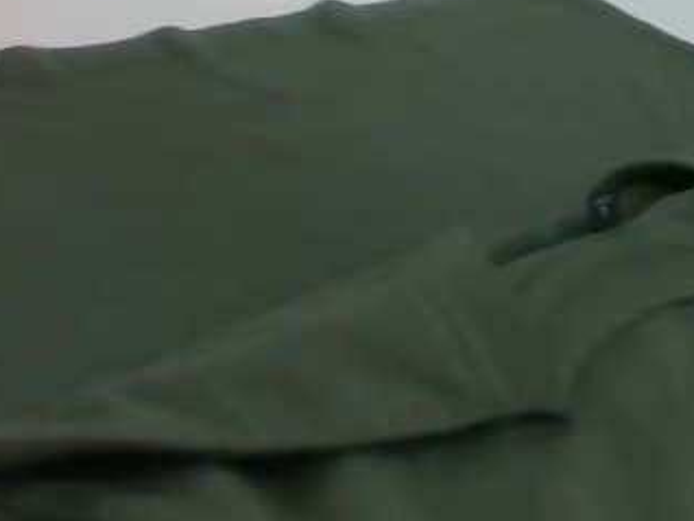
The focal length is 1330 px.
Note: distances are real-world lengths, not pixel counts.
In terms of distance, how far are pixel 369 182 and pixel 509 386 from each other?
0.128m

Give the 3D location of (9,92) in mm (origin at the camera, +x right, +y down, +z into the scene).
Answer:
(-121, -60, 493)

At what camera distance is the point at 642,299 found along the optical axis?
43.2cm

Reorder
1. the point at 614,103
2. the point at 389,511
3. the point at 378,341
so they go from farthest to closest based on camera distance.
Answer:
the point at 614,103
the point at 378,341
the point at 389,511

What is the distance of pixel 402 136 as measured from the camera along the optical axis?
51.7cm

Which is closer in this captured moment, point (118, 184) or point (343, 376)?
point (343, 376)

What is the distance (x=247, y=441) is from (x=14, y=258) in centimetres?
11.0

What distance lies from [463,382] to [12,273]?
0.136 meters

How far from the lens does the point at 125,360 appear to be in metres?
0.372

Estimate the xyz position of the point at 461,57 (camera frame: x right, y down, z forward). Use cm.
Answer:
(5.1, -9.1, 59.7)

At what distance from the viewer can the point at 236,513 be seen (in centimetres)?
30.5

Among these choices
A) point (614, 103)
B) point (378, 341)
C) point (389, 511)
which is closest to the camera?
point (389, 511)

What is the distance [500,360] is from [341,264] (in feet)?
0.228

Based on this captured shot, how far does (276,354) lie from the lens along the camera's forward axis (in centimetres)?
37.0

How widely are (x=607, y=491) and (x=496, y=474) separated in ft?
0.098

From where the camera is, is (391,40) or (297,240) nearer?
(297,240)

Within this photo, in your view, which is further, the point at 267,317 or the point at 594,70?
the point at 594,70

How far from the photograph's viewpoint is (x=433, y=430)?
356 millimetres

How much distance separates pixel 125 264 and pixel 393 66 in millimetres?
202

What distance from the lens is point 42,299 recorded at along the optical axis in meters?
0.390

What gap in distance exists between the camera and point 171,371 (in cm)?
35.7

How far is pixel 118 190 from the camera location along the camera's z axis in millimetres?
448

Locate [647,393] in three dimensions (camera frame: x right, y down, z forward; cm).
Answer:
(8.8, 3.9, 38.7)
